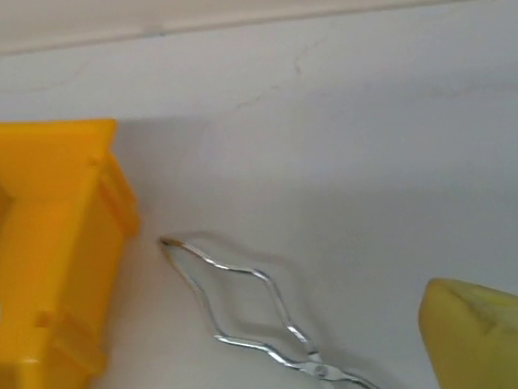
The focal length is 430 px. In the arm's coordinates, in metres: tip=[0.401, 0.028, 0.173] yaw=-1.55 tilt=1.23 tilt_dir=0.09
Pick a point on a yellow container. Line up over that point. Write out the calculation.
Yellow container: at (25, 204)
Going straight down, the gripper lands: below the image
Offset right in the image ≈ -0.167 m
Offset up in the image ≈ 0.150 m
Image right, in the arm's axes = (cos(yaw), sin(yaw)) = (cos(-1.55), sin(-1.55)) = (0.021, -1.000)
Image up, in the arm's axes = (-sin(yaw), cos(yaw)) = (1.000, 0.021)
Move = offset right × image right + offset up × image up = -0.167 × (0.021, -1.000) + 0.150 × (1.000, 0.021) = (0.146, 0.170) m
New position = tip + move = (0.401, 0.028) + (0.146, 0.170) = (0.547, 0.198) m
Distance to move = √(0.146² + 0.170²) = 0.224 m
Lined up already (within 0.02 m)? 0.224 ≥ 0.02, so no
